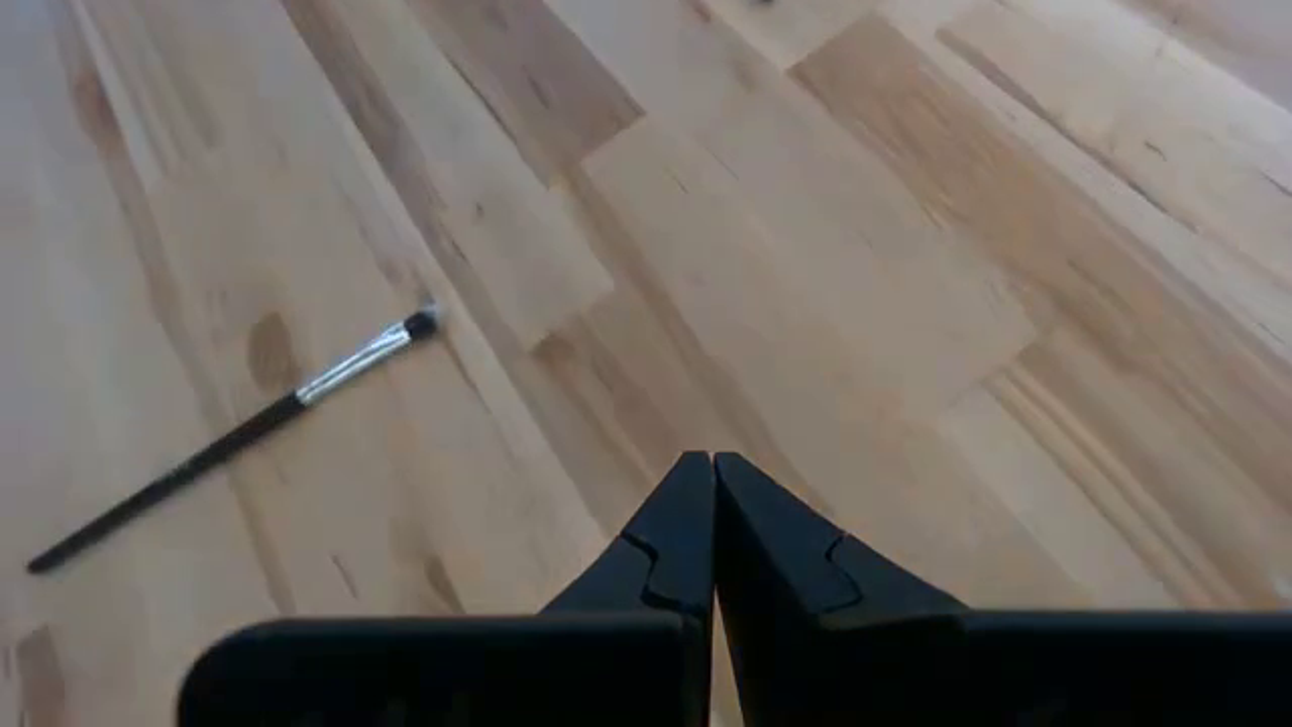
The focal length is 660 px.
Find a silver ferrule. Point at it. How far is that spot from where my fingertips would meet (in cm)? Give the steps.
Where the fingertips would meet: at (722, 476), depth ≈ 10.9 cm
Silver ferrule: at (354, 366), depth ≈ 21.2 cm
Forward = object depth − fingertip depth = 21.2 − 10.9 = 10.3 cm
Right of the fingertips ≈ -10.9 cm
Down from the fingertips ≈ -1.8 cm
Straight-line distance = √(forward² + right² + down²) = √(10.3² + (-10.9)² + (-1.8)²) = 15.1 cm
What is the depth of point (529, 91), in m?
0.24
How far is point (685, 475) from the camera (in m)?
0.09
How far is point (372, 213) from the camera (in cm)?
23.6
